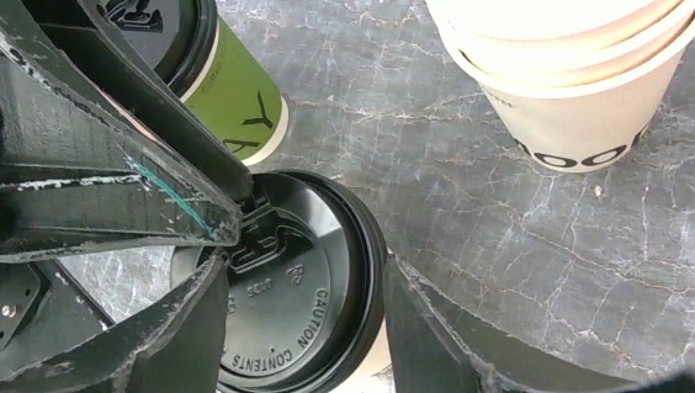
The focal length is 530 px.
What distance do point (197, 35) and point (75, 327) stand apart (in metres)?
0.253

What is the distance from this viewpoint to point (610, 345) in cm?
24.6

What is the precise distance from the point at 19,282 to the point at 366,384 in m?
0.306

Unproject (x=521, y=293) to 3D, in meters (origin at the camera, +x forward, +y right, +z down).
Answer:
(0.268, 0.086, 0.048)

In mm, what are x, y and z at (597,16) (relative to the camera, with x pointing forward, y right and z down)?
(143, 64, -46)

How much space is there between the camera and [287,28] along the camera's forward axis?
1.274ft

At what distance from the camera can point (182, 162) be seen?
0.161 metres

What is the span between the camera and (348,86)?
1.148ft

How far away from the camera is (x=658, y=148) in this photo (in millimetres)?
264

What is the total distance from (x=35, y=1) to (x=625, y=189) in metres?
0.260

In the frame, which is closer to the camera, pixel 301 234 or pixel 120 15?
pixel 301 234

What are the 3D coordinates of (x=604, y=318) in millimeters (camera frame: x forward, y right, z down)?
(250, 117, 56)

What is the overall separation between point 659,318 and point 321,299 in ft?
0.528

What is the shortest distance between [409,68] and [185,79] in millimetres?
142

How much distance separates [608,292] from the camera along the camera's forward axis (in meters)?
0.253

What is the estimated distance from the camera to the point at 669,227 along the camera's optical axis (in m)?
0.252

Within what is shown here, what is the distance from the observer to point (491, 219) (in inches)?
11.24

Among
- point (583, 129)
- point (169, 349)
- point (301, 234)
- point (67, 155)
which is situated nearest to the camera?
point (169, 349)

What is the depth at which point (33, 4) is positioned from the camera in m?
0.166

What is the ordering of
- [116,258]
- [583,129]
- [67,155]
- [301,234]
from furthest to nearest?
[116,258] > [583,129] > [301,234] > [67,155]

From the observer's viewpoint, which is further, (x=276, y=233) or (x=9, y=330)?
(x=9, y=330)

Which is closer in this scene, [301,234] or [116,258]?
[301,234]

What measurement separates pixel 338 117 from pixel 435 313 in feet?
0.836
